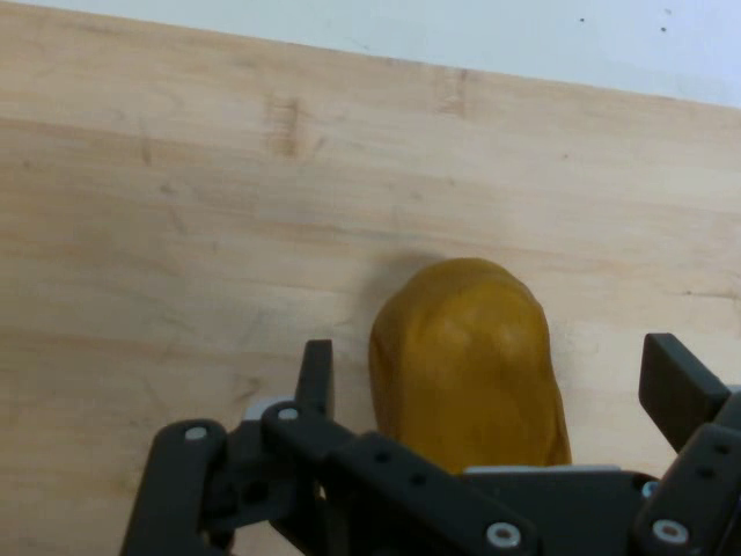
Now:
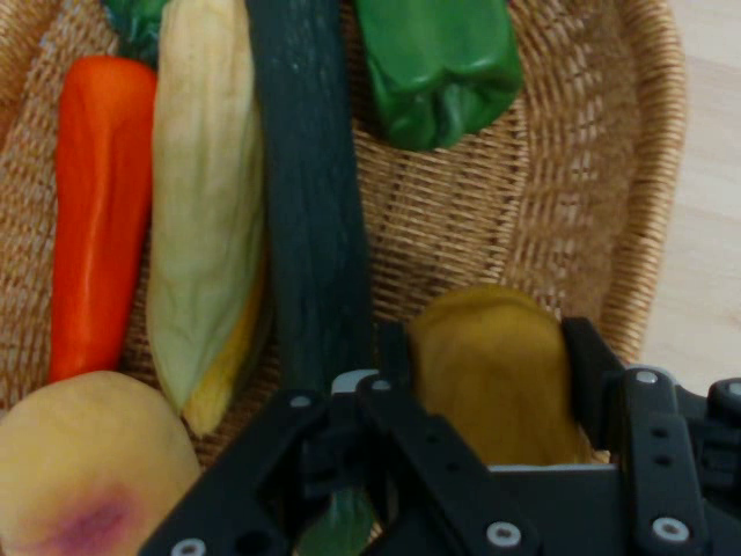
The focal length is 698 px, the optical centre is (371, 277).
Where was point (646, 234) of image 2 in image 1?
out of view
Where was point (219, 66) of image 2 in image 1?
out of view
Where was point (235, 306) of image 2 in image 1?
out of view
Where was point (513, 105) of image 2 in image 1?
out of view
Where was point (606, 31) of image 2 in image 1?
out of view
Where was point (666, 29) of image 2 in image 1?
out of view
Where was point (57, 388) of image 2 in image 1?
out of view
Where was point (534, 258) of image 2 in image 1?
out of view
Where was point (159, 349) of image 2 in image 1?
out of view
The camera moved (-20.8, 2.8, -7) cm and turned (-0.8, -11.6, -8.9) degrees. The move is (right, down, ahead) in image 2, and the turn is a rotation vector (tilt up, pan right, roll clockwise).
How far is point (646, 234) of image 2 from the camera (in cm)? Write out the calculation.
In image 1: out of view, so can't triangulate
Depth by eye ~ 24.9 cm
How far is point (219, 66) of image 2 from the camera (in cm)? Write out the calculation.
In image 1: out of view, so can't triangulate
Depth by eye ~ 26.3 cm
